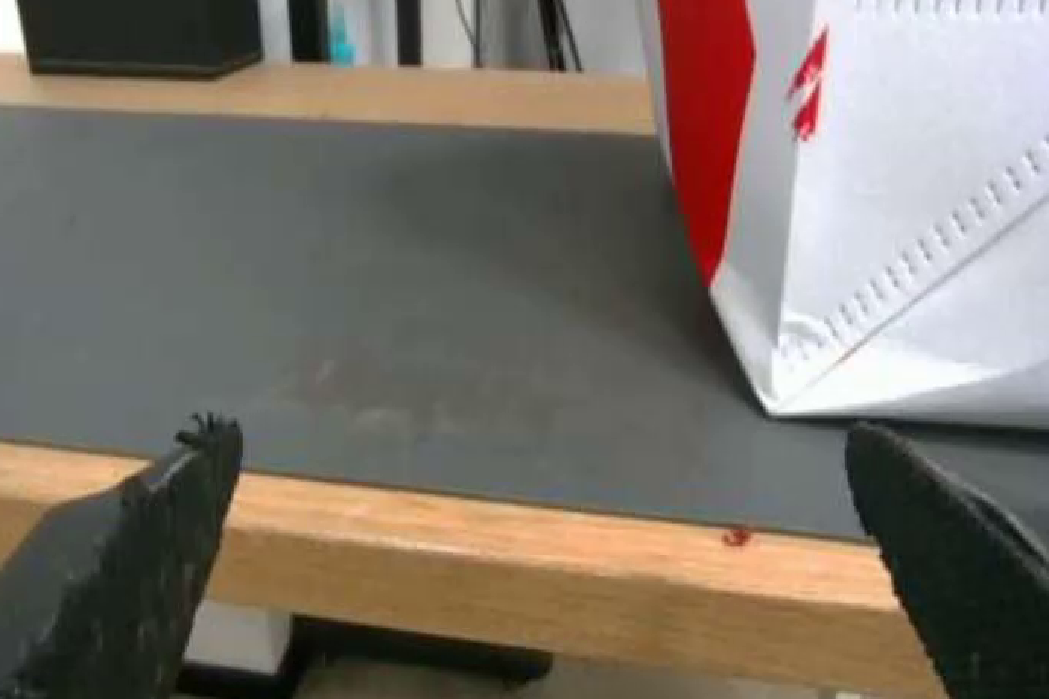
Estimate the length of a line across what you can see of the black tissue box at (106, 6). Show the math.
Physical span ≈ 22.9 cm
Endpoints: (19, 6), (257, 6)
Apparent span = 257 − 19 = 238 px
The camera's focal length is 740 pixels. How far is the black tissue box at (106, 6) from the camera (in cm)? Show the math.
Depth = focal length × physical span / apparent span = 740 × 22.9 / 238 = 71.2 cm
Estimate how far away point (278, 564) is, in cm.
23.4
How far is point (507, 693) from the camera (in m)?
1.236
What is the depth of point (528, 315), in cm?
32.4
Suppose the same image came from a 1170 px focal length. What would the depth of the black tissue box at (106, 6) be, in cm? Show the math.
Depth = focal length × physical span / apparent span = 1170 × 22.9 / 238 = 112.6 cm
